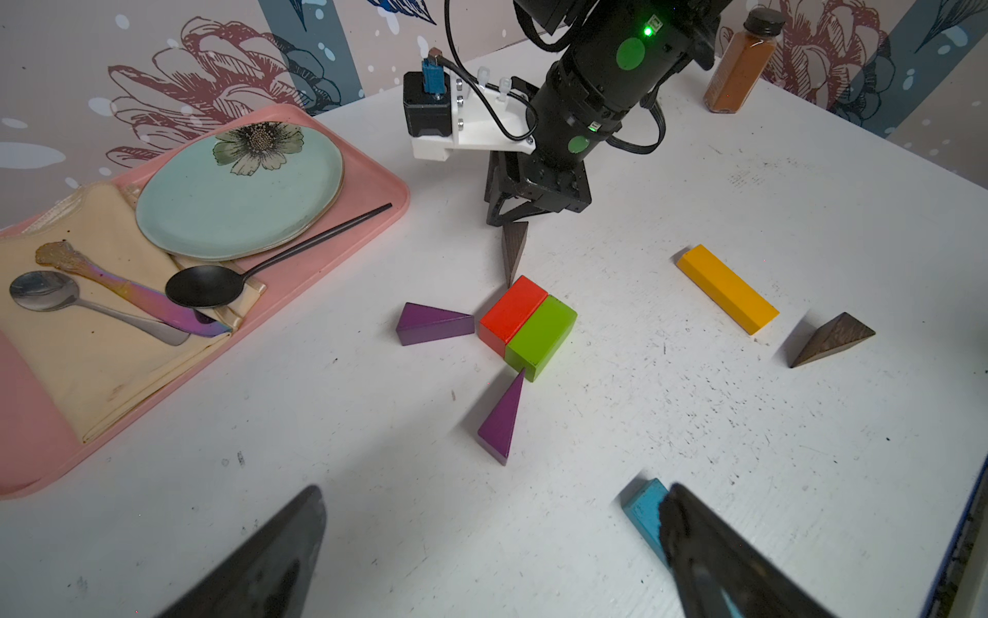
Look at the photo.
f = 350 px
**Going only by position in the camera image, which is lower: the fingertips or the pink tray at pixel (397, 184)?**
the fingertips

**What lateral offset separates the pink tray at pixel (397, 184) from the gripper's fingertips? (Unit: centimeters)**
10.7 left

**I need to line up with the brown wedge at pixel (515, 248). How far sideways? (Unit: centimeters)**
2.3 right

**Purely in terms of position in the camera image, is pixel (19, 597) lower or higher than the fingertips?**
lower

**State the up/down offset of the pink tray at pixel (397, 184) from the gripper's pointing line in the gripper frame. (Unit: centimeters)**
2.2 up

